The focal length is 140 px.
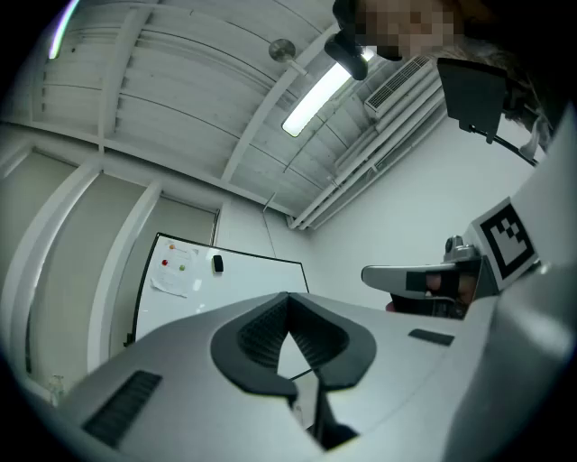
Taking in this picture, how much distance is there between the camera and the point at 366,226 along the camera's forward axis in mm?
1796

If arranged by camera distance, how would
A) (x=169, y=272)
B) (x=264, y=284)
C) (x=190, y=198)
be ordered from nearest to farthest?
(x=169, y=272), (x=264, y=284), (x=190, y=198)

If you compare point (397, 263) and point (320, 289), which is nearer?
point (397, 263)

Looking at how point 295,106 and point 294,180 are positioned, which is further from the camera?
point 294,180

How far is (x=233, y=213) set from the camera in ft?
5.46

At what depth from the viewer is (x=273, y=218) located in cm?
213.8

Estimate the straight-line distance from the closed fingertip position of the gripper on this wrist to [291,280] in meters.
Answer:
1.11

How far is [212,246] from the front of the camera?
0.87m

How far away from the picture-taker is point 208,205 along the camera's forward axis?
162.0 cm

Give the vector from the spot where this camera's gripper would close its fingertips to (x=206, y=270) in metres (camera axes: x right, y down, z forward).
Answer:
(-0.518, 0.197, 0.639)

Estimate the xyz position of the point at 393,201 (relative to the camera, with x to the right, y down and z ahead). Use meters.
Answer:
(1.429, -0.382, 1.575)

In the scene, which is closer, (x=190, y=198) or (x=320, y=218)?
(x=190, y=198)

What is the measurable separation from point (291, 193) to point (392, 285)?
2.17 meters

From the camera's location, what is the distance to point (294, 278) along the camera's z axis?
1190 millimetres

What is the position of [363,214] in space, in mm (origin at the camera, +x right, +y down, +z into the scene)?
(1114, -228, 1868)

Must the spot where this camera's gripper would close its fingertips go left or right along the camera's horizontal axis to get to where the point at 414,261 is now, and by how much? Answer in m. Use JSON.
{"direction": "right", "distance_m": 1.455}

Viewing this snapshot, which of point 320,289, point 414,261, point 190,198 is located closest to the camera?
point 414,261

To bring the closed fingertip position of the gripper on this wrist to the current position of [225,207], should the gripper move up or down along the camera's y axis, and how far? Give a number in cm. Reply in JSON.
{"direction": "up", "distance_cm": 33.7}

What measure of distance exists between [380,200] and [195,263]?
222.3cm

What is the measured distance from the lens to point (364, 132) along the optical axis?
152.0 centimetres

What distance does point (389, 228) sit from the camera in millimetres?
1552

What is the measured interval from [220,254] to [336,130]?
1.92 meters

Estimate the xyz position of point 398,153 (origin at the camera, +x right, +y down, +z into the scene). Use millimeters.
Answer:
(1595, -1099, 1504)

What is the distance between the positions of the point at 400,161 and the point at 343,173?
995 millimetres

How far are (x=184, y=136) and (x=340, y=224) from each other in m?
2.45

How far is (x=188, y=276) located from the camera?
0.66 metres

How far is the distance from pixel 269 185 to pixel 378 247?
5.788ft
